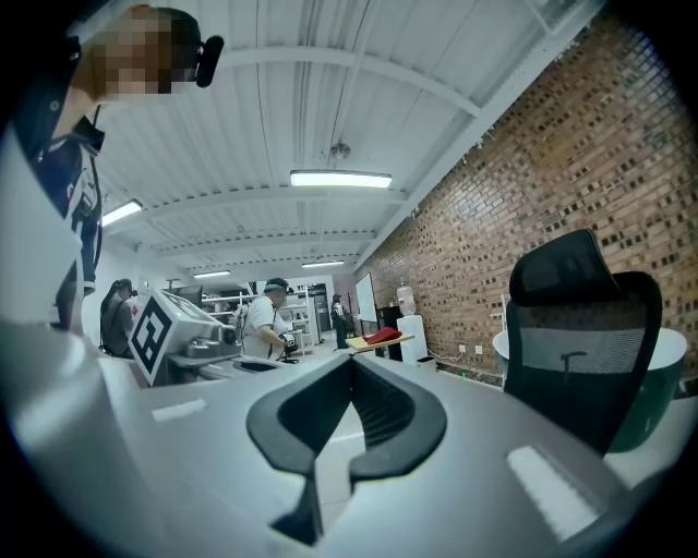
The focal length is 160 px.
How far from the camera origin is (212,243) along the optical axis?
2.959 m

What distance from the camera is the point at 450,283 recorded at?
1.785 metres

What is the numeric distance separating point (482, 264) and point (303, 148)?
2250mm

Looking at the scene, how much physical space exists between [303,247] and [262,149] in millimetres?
2763

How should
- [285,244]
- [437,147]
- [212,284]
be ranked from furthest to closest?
1. [212,284]
2. [285,244]
3. [437,147]

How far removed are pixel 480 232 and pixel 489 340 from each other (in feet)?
3.496

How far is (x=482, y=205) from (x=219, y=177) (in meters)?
3.036

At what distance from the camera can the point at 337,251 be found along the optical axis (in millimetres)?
4537

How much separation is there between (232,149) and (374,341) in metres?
2.541

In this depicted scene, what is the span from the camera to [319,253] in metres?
4.411

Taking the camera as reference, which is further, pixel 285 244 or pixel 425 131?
pixel 285 244

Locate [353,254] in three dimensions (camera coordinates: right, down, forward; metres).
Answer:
(-0.021, -0.577, 4.823)

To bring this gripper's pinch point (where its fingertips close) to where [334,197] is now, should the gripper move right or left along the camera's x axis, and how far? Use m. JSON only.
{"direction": "left", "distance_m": 0.281}

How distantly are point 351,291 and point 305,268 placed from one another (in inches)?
56.61

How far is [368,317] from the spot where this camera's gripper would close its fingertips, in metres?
3.184

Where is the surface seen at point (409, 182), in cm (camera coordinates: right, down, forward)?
(84.3, -140.8, 228.2)

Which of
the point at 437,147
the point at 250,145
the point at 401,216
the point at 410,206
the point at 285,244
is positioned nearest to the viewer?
the point at 250,145

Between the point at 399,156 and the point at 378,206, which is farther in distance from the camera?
the point at 378,206

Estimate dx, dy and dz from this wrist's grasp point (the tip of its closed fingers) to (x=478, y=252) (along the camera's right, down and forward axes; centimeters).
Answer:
(122.5, -26.7, 129.4)

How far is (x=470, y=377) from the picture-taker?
1455 millimetres

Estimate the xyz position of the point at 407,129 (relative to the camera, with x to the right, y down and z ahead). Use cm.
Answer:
(57.7, -159.1, 141.8)

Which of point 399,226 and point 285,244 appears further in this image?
point 285,244

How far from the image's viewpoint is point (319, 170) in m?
1.492

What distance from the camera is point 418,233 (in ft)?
7.485

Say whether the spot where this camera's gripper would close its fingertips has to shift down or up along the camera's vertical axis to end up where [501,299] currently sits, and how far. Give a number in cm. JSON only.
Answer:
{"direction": "down", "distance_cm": 17.4}

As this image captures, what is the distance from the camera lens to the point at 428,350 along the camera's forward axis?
87.52 inches

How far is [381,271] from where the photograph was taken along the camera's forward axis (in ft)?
11.787
